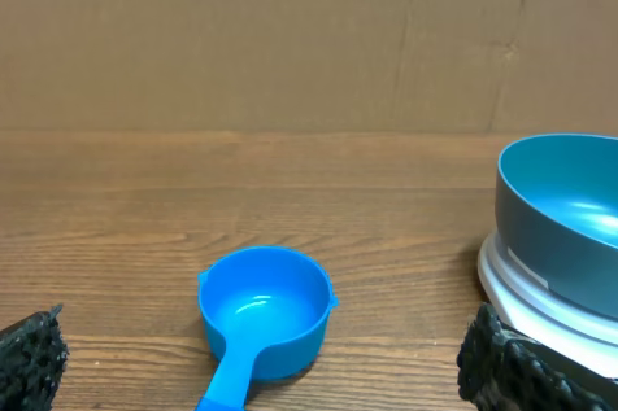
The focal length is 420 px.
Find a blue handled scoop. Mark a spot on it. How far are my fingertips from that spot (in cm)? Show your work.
Where the fingertips would meet: at (267, 336), depth ≈ 9.5 cm
Blue handled scoop: at (260, 314), depth ≈ 30.9 cm
Ahead = object depth - fingertip depth = 30.9 - 9.5 = 21.4 cm
Right of the fingertips ≈ -0.7 cm
Down from the fingertips ≈ 5.9 cm
Straight-line distance = √(ahead² + right² + down²) = √(21.4² + (-0.7)² + 5.9²) = 22.2 cm
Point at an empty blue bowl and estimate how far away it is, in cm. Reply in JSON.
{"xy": [595, 223], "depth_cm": 34.3}
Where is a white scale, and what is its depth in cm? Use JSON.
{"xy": [555, 302], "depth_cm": 27.1}
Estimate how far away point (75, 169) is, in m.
0.52
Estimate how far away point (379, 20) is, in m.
0.54
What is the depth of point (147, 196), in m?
0.46
